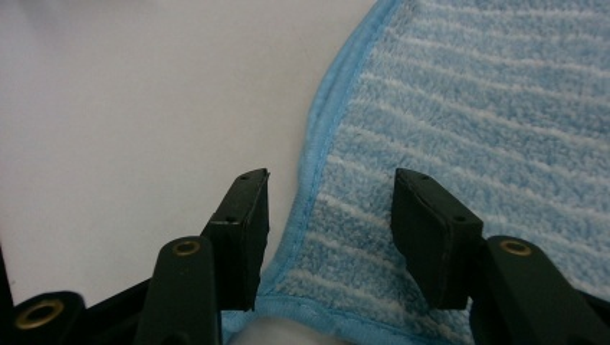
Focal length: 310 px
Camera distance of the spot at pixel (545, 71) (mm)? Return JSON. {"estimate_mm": 139}
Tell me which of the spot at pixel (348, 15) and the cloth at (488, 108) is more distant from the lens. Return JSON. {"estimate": "spot at pixel (348, 15)"}
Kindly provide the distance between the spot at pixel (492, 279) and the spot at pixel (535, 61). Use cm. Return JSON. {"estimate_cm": 13.0}
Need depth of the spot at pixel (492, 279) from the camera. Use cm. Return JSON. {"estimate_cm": 6.0}
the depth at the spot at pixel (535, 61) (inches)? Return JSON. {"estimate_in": 5.6}
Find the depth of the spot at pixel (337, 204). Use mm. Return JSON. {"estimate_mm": 108}
